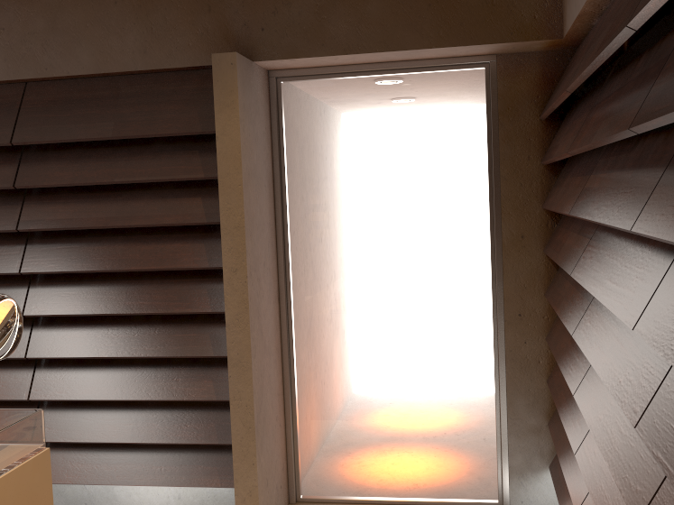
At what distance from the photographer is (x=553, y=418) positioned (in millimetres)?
3451

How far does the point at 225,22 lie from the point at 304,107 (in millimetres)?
517

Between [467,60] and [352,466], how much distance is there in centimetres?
190

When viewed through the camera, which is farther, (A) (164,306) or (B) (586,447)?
(A) (164,306)

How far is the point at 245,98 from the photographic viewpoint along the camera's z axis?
322cm

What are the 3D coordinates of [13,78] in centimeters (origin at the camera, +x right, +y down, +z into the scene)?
(-143, -77, 353)

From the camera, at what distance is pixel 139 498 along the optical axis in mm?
3699

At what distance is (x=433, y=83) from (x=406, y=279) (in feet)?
2.86

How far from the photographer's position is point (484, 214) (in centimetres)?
352

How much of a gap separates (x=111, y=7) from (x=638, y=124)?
8.71 ft

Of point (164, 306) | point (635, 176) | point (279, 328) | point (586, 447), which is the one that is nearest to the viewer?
point (635, 176)

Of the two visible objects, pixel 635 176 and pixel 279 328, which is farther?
pixel 279 328

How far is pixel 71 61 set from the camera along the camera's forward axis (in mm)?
3483

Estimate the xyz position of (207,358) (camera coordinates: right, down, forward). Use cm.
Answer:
(-57, 46, 350)

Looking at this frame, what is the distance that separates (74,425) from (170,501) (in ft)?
1.84

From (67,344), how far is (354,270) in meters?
1.32

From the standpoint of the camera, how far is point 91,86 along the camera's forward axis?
3538 millimetres

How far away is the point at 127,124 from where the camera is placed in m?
3.41

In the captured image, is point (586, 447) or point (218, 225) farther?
point (218, 225)

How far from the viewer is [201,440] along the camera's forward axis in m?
3.44

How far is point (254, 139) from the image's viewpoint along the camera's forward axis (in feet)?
10.9

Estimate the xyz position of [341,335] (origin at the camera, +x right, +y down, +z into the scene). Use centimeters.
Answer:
(2, 38, 366)

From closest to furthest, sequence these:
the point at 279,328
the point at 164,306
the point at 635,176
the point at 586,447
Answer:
the point at 635,176 < the point at 586,447 < the point at 164,306 < the point at 279,328
